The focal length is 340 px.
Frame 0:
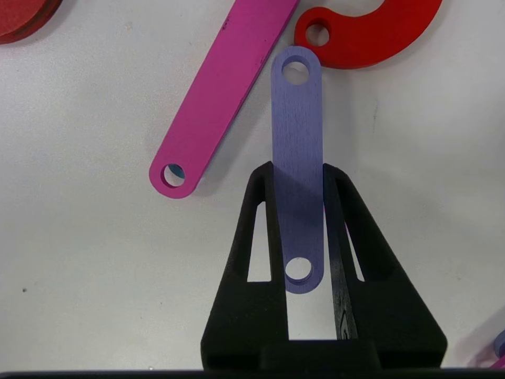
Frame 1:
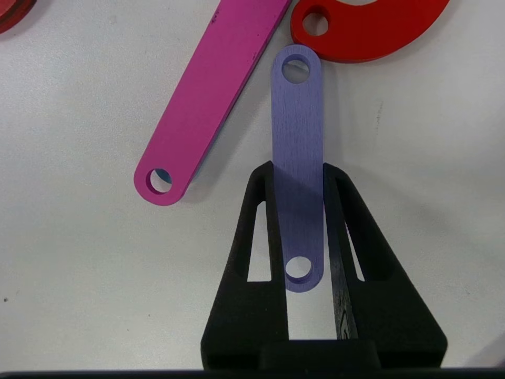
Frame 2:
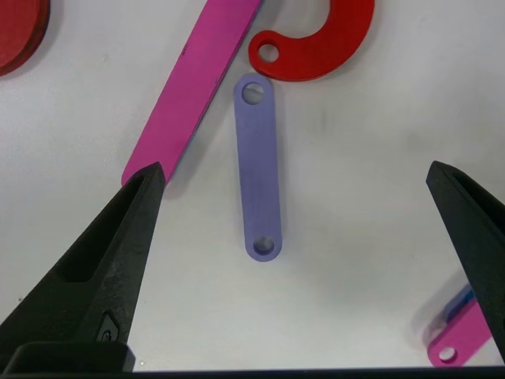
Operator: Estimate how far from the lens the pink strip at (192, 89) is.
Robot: 150 mm
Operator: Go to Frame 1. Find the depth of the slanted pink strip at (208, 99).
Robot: 122 mm
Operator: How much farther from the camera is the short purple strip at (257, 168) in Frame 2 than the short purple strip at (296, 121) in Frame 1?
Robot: 47 mm
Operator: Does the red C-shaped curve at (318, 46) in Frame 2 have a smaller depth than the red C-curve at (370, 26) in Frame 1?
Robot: No
